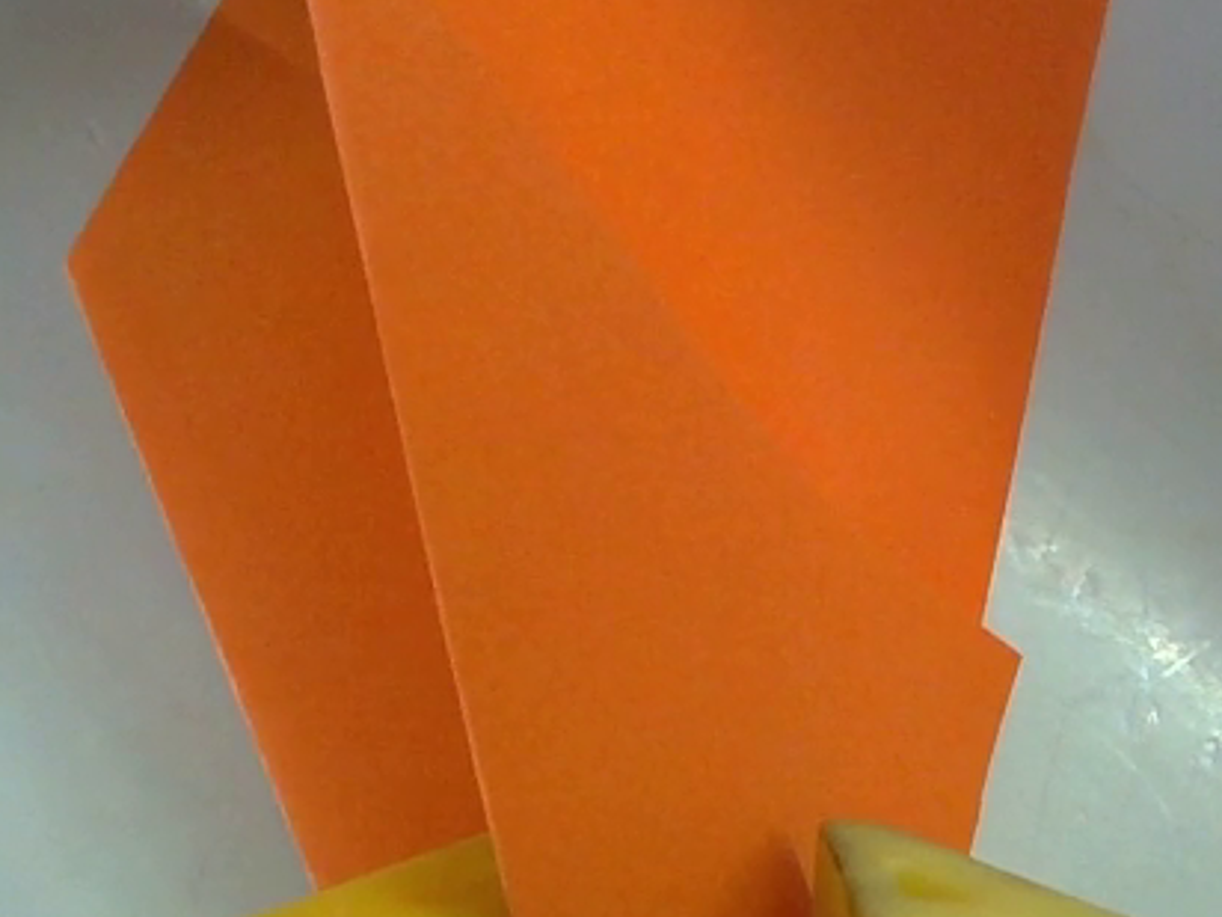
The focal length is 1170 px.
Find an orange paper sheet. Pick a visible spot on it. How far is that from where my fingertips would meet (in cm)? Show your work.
Where the fingertips would meet: at (696, 885), depth ~ 9.4 cm
Orange paper sheet: at (701, 54), depth ~ 13.5 cm
Ahead = object depth - fingertip depth = 13.5 - 9.4 = 4.1 cm
Right of the fingertips ~ 0.1 cm
Down from the fingertips ~ -8.2 cm
Straight-line distance = sqrt(ahead**2 + right**2 + down**2) = sqrt(4.1**2 + 0.1**2 + (-8.2)**2) = 9.2 cm
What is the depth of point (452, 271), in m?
0.093
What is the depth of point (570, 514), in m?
0.085
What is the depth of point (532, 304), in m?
0.094
